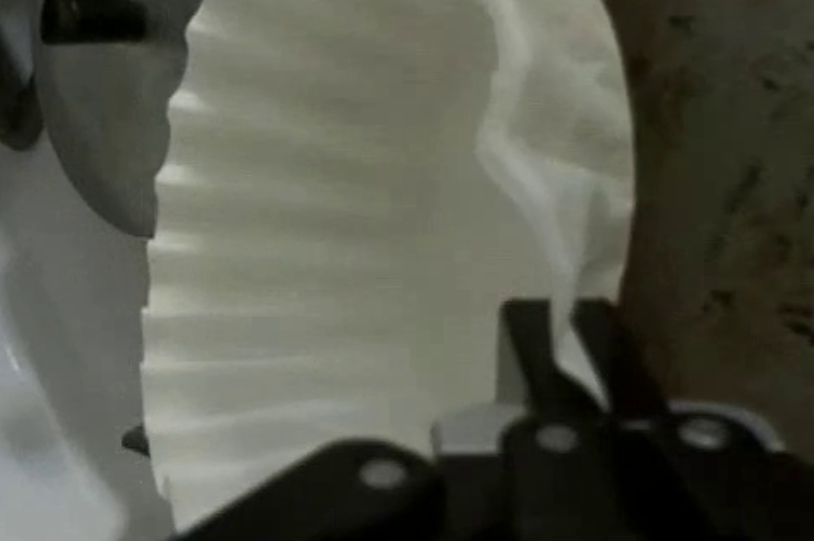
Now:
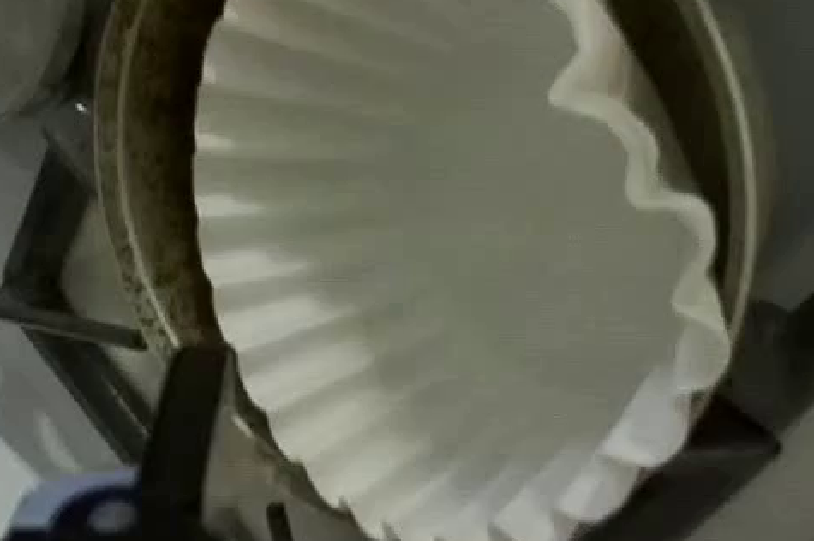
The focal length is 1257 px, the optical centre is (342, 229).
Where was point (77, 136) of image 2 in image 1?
hidden
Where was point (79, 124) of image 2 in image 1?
hidden
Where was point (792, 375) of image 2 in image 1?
out of view
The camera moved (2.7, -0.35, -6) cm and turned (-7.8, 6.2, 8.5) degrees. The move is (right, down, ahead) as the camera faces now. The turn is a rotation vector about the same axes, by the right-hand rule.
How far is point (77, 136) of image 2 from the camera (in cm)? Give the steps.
Same point in image 1: hidden, so can't triangulate
Estimated depth ≈ 47.7 cm
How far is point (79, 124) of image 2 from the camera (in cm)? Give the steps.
Same point in image 1: hidden, so can't triangulate
Estimated depth ≈ 47.4 cm
